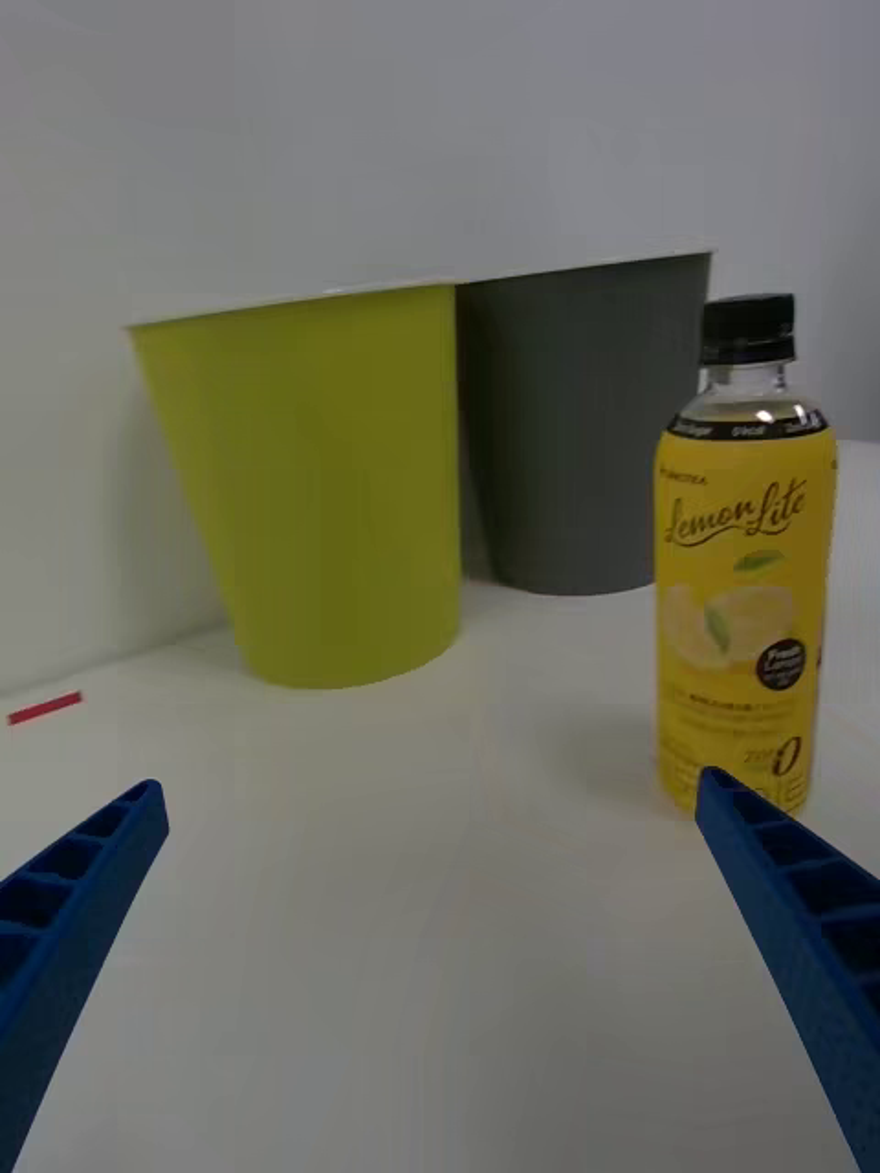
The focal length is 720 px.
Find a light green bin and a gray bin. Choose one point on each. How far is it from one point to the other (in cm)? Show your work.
Light green bin: pixel (325, 486), depth ≈ 39.6 cm
Gray bin: pixel (583, 429), depth ≈ 48.4 cm
Difference across the image ≈ 16.8 cm
Depth difference = 48.4 − 39.6 = 8.8 cm
Straight-line distance = √(difference across the image² + depth difference²) = √(16.8² + 8.8²) = 19.0 cm
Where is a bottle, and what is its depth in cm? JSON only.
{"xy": [743, 587], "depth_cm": 25.4}
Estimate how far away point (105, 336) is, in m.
0.478
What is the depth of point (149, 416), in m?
0.506
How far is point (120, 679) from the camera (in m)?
0.505
